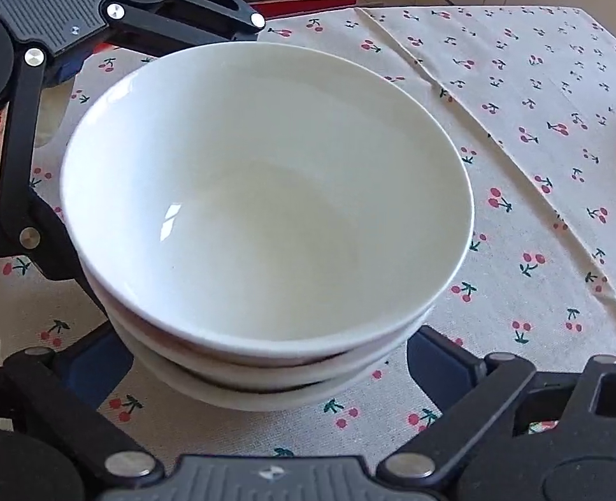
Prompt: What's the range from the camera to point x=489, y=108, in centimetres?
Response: approx. 29.6 centimetres

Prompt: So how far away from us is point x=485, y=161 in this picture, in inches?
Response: approx. 10.5 inches

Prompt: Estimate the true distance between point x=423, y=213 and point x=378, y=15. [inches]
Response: approx. 11.3 inches

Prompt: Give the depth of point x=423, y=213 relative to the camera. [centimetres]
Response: approx. 13.1 centimetres

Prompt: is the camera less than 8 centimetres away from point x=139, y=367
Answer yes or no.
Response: no

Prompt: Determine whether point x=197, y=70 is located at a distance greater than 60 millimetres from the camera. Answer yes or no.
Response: yes

